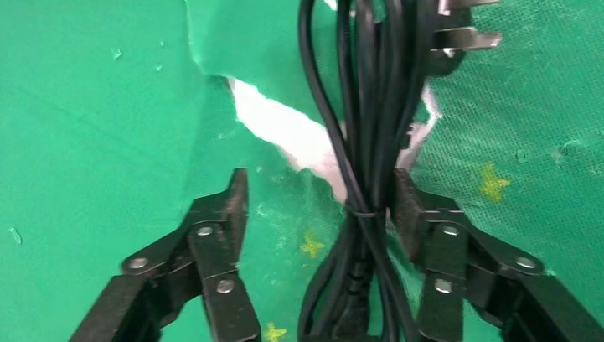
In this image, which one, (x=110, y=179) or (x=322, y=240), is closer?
(x=322, y=240)

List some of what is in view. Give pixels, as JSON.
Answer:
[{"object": "long thick black power cord", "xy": [369, 118]}]

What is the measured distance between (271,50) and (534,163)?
0.132 meters

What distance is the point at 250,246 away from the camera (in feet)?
0.705

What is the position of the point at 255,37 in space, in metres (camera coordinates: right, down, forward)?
(-0.024, -0.069, 0.187)

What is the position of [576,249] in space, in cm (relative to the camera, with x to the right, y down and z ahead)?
(11.7, 3.3, 15.5)

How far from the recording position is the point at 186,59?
0.204m

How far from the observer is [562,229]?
0.156m

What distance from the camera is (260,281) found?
0.217 meters

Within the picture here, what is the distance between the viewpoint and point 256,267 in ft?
0.709

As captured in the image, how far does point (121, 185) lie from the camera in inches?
9.50

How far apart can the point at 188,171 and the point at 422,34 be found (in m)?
0.152

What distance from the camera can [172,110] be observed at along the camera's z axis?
21.4 cm

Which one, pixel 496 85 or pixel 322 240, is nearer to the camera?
pixel 496 85

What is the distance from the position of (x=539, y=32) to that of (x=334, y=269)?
132 mm

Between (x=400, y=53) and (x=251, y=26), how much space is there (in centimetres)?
8.9

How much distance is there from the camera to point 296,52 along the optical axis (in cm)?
18.1

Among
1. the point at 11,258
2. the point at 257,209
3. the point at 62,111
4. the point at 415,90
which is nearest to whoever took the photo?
the point at 415,90
